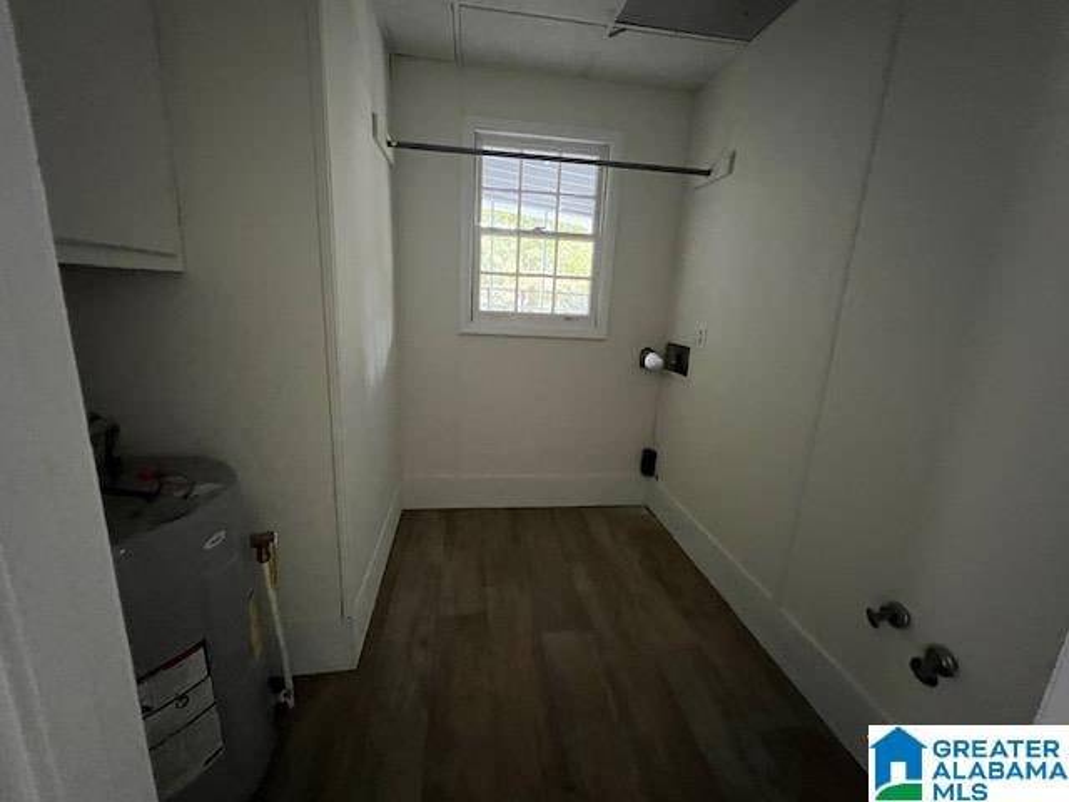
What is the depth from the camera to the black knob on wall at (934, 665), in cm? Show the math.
Edge pixels: (916, 679), (952, 652)
True size across the view ≈ 11.6 cm
Apparent size = √((952 - 916)² + (679 - 652)²) = 45 px
Focal length ≈ 450 px
Depth = focal length · true size / apparent size = 450 · 11.6 / 45 = 116.0 cm
